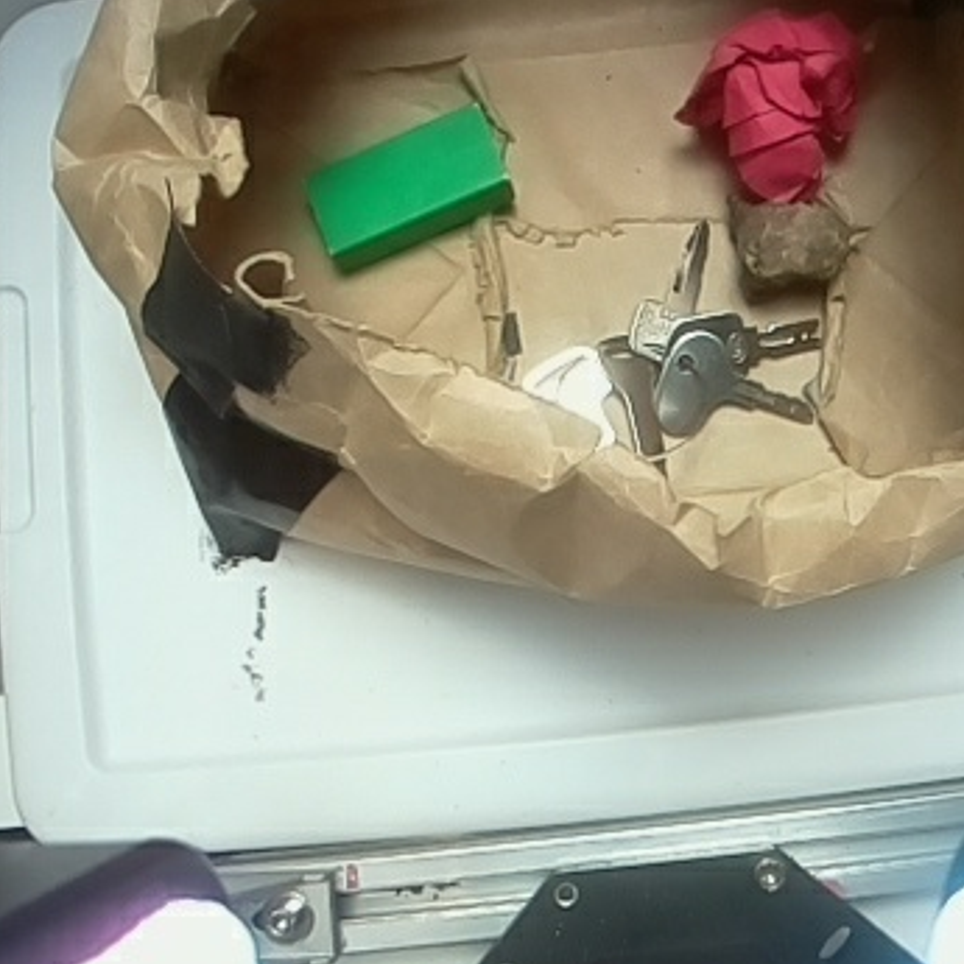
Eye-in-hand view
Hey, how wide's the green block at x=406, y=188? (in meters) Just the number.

0.033

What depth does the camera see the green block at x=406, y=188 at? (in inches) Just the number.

11.3

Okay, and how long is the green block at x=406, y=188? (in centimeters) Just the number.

6.1

